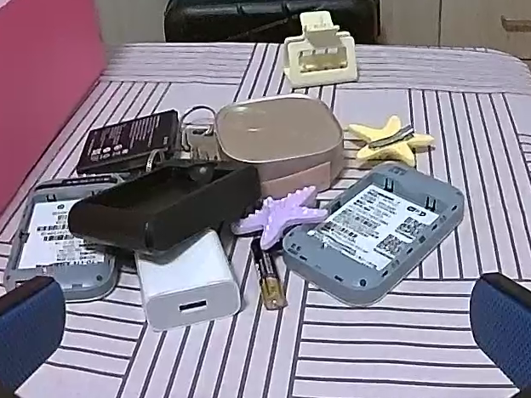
**Question:** Suppose you tipped the photo onto its side so its top edge faced right. Which of the yellow star clip @ (389, 135) or the white charger @ (184, 280) would sit nearer the right edge? Return JSON.
**Answer:** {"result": "the yellow star clip"}

**Question:** To move the white charger @ (184, 280) onto the spot of the purple star clip @ (282, 218) by the shortest path, which way does it go in the image, right or left? Return JSON.
**Answer:** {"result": "right"}

**Question:** Going from the bottom of the image toward the top, which do you get to later: the white charger @ (184, 280) or the yellow star clip @ (389, 135)? Return JSON.
**Answer:** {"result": "the yellow star clip"}

